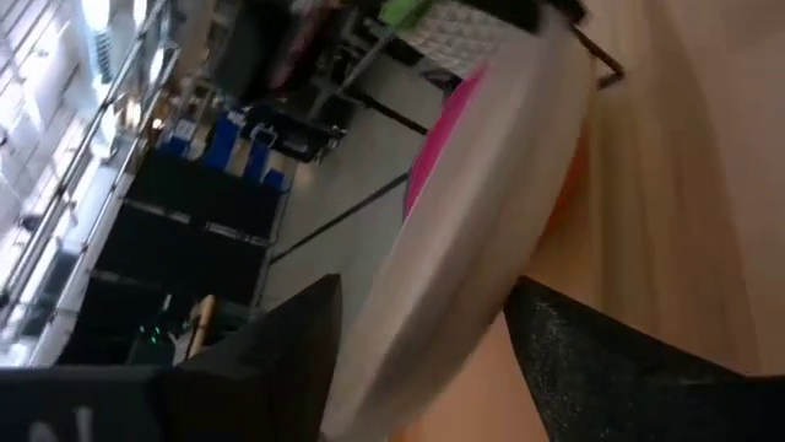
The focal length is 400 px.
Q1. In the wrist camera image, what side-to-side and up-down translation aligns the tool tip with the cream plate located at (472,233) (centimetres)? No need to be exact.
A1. Right 1 centimetre; up 2 centimetres

